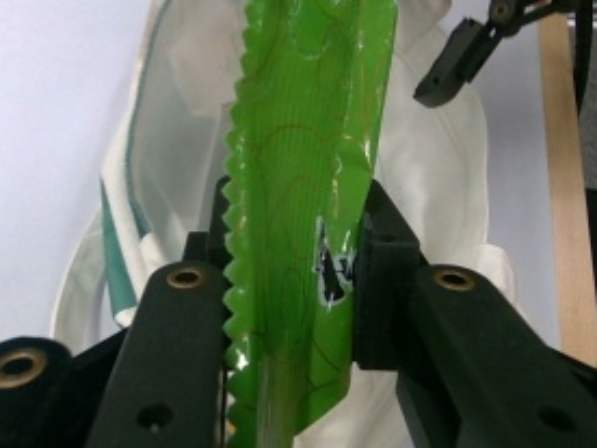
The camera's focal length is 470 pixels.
the spot at pixel column 50, row 22 camera distance: 41 cm.
range the spot at pixel column 154, row 295 to the spot at pixel column 453, row 275: 5 cm.
straight-line distance the spot at pixel column 438, row 215 to the spot at pixel column 388, row 262: 21 cm.
which farther the spot at pixel column 438, row 215 or the spot at pixel column 388, row 262: The spot at pixel column 438, row 215.
